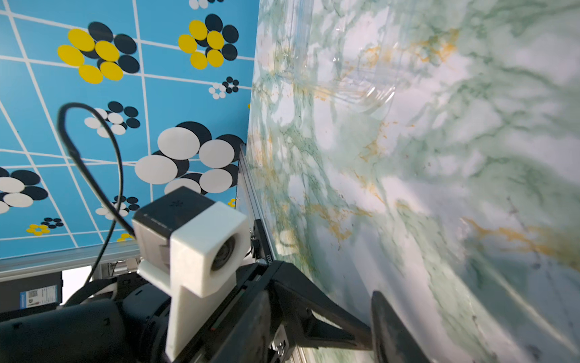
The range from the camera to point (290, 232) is 26.0 cm.
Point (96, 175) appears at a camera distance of 50.4 cm.
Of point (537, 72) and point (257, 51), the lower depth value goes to point (537, 72).
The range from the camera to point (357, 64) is 14.4 cm.
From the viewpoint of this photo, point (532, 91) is 6.6 cm away.
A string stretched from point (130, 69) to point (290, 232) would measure 38.2 cm.
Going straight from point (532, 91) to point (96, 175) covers 64.4 cm.
